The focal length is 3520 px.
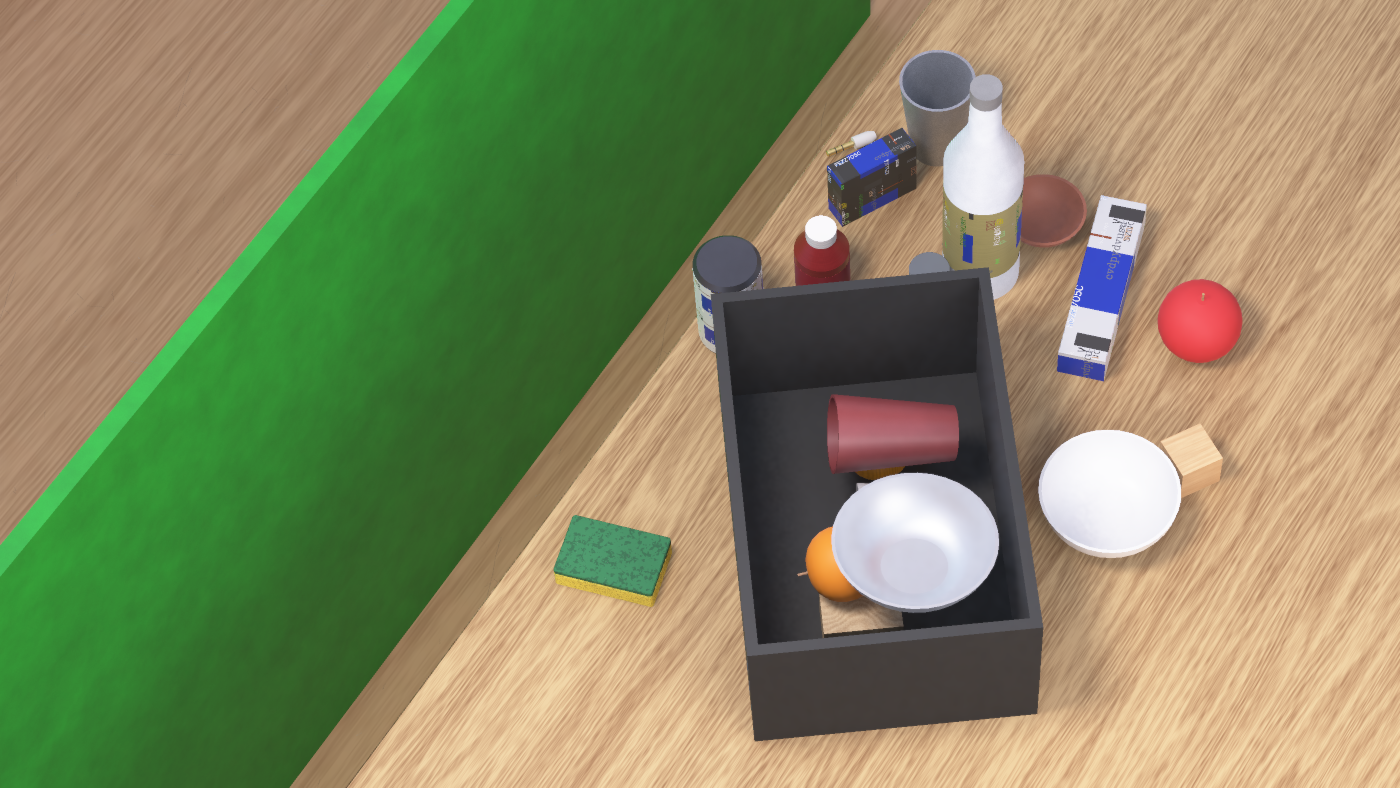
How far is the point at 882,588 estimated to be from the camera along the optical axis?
10.381ft

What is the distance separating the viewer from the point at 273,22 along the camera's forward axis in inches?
176.84

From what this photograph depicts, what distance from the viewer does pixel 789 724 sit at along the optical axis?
10.494ft

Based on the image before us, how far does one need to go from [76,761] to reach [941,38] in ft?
3.74

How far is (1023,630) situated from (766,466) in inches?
15.33

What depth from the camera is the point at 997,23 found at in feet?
11.93

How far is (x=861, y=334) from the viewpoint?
333.9 centimetres

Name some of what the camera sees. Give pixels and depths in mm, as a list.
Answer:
- bowl [1050,210]: 3507 mm
- block [1193,459]: 3305 mm

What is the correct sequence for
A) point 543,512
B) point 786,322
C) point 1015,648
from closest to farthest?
point 1015,648
point 786,322
point 543,512

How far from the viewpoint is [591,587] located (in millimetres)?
3301

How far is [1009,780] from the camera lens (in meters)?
3.19

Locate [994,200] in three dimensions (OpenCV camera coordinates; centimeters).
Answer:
(27.7, -18.2, 331.3)

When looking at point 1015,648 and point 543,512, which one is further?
point 543,512

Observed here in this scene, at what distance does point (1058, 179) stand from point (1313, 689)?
0.59m

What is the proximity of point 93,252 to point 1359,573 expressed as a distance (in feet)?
5.72

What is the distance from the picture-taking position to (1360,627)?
325.2 centimetres

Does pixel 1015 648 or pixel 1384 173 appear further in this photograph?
pixel 1384 173

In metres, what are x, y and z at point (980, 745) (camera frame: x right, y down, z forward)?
(0.255, 0.320, 3.209)
